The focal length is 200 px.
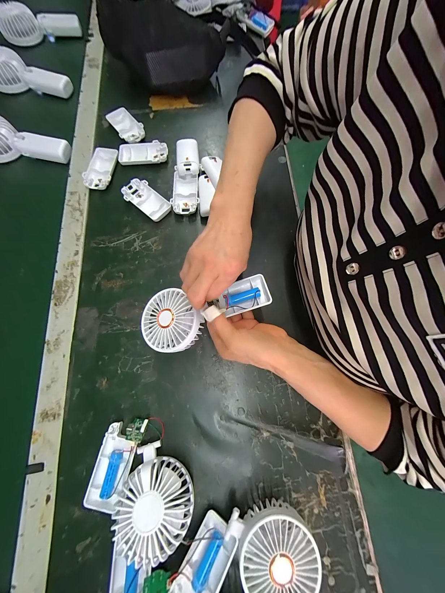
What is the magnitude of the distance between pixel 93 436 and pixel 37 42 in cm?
97.8

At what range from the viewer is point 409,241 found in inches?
6.56

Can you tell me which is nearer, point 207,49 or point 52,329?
point 52,329

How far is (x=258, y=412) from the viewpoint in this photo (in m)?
0.290

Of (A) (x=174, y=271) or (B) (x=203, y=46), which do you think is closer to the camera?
(A) (x=174, y=271)

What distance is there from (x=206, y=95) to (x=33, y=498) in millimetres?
770

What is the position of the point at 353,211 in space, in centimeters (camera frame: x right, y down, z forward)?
(13.4, -8.7, 20.6)

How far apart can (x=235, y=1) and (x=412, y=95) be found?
68.8 cm

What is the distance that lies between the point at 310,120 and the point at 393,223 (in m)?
0.188

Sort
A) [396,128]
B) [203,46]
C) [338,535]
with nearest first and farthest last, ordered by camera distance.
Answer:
[396,128], [338,535], [203,46]

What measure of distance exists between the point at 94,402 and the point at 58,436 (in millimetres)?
59

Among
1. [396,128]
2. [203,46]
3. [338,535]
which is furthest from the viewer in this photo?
[203,46]

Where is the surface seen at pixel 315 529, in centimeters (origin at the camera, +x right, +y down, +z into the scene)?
(12.0, 30.1, 26.0)

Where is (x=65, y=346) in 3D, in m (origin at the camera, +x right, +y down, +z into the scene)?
(-0.241, 0.077, 0.309)

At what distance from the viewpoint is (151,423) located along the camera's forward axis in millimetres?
286

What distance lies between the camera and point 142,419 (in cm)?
28.0

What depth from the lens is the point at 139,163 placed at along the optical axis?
40.7cm

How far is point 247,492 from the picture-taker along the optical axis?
265 millimetres

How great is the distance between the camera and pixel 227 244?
8.60 inches

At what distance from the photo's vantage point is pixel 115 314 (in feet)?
1.073

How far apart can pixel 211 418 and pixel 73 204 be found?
0.446 meters

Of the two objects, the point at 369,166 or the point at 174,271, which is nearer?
the point at 369,166

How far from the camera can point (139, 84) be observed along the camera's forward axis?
50.3cm
